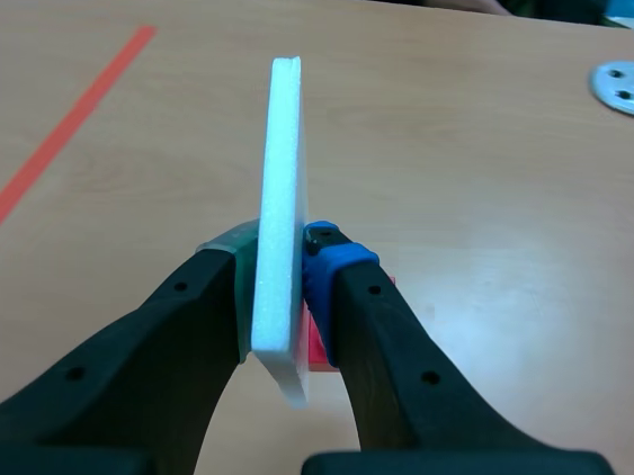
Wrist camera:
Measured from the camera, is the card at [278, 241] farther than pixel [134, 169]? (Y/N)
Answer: N.
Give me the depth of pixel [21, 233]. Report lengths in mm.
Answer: 322
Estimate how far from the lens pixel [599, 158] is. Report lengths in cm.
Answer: 34.8
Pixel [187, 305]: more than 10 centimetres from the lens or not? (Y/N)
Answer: N.
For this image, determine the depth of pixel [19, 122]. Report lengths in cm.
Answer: 38.6
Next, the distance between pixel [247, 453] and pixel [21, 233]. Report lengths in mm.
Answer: 227
